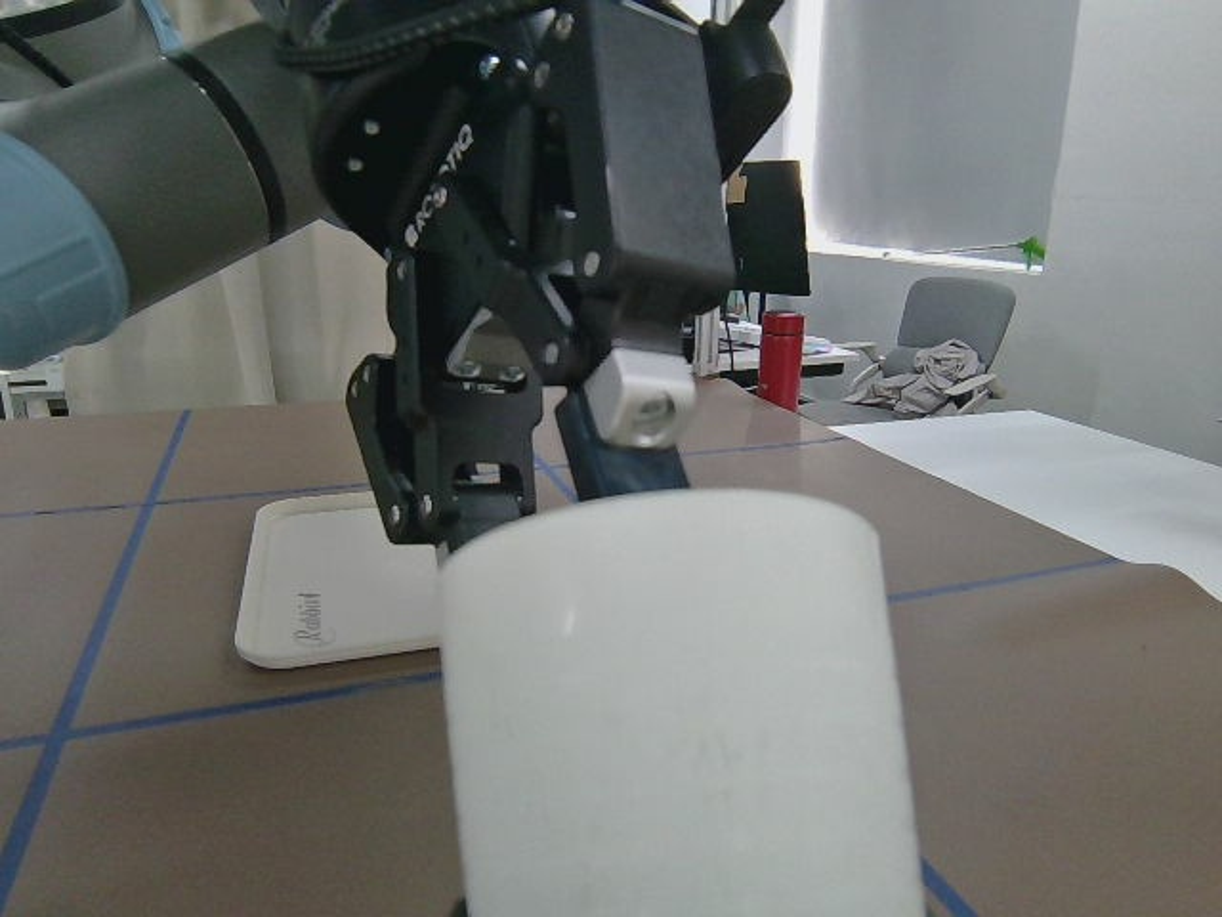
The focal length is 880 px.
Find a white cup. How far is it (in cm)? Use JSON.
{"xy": [673, 696], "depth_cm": 12.2}
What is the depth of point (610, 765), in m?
0.123
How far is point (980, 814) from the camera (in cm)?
44.4
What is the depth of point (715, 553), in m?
0.128
